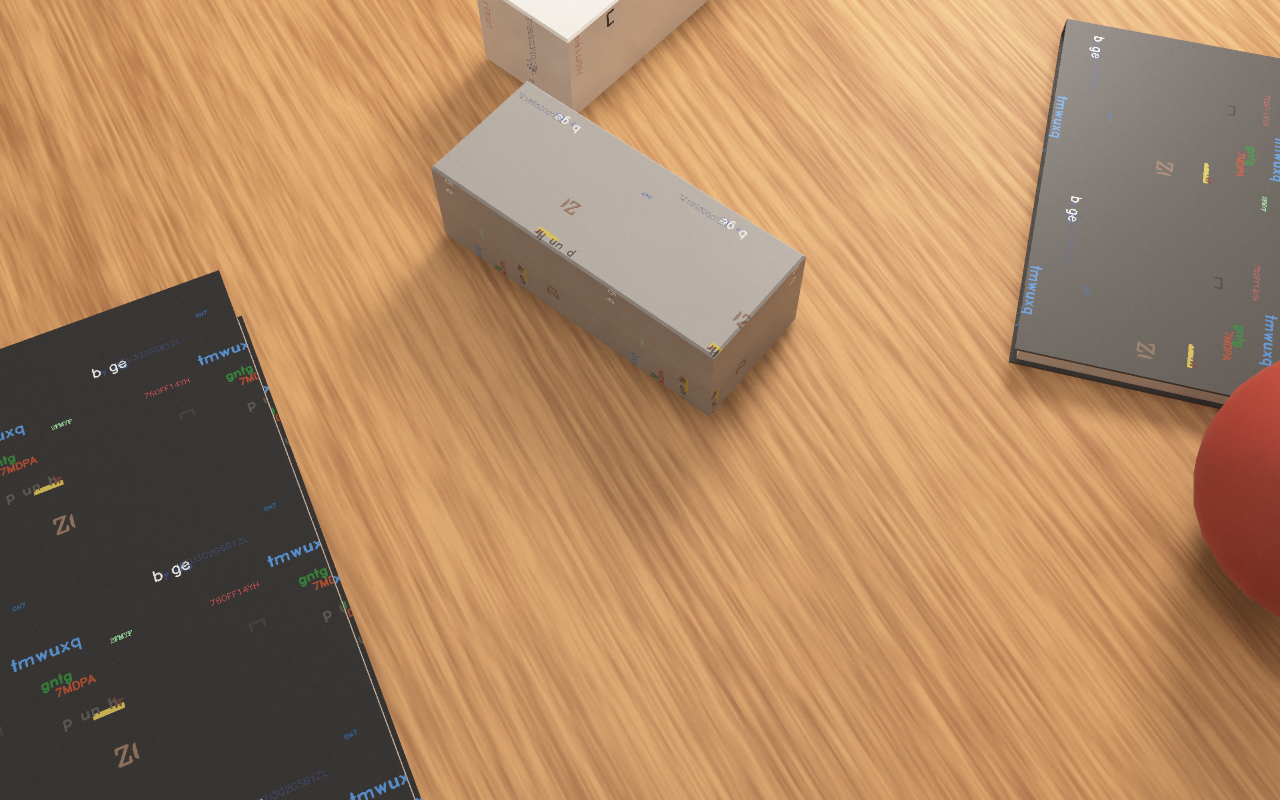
### If I'm looking through this camera, how far away is the box at <619, 245>, in cm? Digits only.
41.6

### Quick one: depth of the point at <1263, 266>, in cm? Digits only.
44.4

### Which is farther from the spot the photo was taken from, the point at <173, 200> or the point at <327, 796>?
point at <173, 200>

### Is the camera closer to the point at <1265, 296> than to the point at <18, 591>?
no

### Estimate depth: the point at <1236, 369>. Give it in cm. Digits only.
42.5

### Please verify whether the lens is less than 20 centimetres from the point at <724, 755>.
no

### Based on this photo, what's the distance between the point at <1236, 369> and the point at <18, 591>, in cm? Digits only.
37.2

